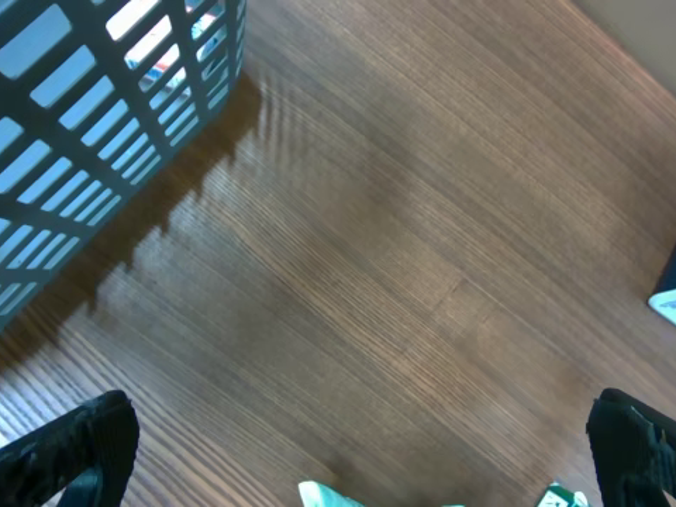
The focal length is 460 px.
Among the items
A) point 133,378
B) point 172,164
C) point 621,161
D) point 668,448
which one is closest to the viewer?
point 668,448

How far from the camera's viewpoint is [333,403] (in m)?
0.35

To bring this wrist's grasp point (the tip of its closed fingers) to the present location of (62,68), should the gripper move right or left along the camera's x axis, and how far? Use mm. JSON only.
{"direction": "left", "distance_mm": 109}

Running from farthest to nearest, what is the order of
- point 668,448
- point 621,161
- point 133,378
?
point 621,161, point 133,378, point 668,448

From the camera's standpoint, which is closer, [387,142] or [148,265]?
[148,265]

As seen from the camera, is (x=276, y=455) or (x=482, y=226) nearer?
(x=276, y=455)

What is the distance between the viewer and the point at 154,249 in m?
0.35

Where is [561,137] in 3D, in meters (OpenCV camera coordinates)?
(0.204, -0.106, 0.404)

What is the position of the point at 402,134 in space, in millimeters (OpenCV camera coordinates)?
(55, -101, 386)

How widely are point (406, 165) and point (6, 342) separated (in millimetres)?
323

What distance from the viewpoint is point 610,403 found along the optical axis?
8.6cm

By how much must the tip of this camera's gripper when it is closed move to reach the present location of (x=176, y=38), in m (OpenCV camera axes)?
(-0.083, -0.139, 0.132)

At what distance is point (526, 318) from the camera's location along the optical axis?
37.6 centimetres

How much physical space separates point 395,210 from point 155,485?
0.884 feet

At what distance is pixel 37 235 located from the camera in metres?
0.26

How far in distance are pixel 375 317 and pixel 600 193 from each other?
0.24 m

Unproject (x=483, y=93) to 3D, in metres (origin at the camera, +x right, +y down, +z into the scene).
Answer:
(0.131, -0.143, 0.401)

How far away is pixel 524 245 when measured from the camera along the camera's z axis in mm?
385

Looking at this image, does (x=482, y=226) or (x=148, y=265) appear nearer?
(x=148, y=265)

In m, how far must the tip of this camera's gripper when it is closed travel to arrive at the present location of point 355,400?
0.27

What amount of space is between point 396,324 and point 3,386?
281 mm

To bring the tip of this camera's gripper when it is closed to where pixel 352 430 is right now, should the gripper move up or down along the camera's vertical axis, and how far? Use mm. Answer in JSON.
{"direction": "down", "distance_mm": 101}

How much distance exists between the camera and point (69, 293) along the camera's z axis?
0.34 metres

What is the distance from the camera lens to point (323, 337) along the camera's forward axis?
0.35 metres

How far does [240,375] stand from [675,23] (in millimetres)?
467

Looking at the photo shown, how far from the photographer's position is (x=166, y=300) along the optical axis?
0.35 metres

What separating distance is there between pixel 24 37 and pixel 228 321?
0.755 ft
